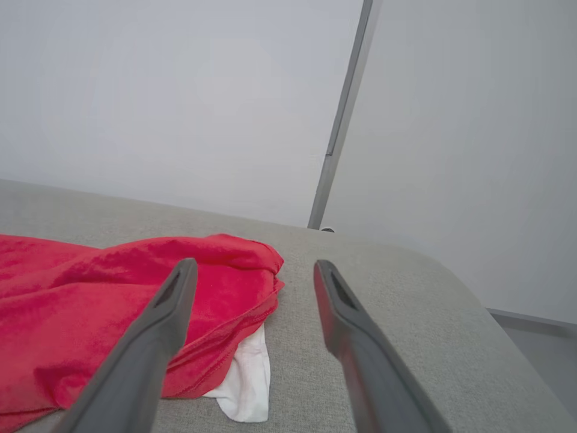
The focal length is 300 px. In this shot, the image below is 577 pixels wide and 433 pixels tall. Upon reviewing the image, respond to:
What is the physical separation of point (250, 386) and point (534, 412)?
264 mm

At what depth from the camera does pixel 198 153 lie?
2.167 ft

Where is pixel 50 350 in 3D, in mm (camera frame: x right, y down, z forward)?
(-152, 87, 171)

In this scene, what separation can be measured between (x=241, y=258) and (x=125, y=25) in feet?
1.810

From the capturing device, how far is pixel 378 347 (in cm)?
7.2

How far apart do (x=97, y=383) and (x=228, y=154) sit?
637 mm

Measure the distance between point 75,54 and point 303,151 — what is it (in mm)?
523

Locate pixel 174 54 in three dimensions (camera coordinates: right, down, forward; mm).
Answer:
(-228, -325, 569)

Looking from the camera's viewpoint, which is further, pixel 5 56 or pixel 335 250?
pixel 5 56

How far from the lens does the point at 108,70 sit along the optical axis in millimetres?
574

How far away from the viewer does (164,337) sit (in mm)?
78

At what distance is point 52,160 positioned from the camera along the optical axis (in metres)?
0.657

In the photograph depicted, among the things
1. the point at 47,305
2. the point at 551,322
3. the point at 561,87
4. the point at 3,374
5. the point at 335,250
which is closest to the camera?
the point at 3,374

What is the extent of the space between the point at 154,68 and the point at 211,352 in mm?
584

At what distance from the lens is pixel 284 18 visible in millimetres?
552

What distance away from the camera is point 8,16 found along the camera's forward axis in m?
0.517

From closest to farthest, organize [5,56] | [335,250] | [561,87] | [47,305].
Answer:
[47,305], [335,250], [5,56], [561,87]

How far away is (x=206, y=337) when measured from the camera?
0.217 m

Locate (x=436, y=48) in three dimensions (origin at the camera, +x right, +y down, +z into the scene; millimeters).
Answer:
(290, -332, 618)

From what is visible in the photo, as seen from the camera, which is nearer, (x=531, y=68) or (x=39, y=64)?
(x=39, y=64)

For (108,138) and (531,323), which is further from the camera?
(531,323)

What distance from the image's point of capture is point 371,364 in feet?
0.226

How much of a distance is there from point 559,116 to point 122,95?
3.063ft
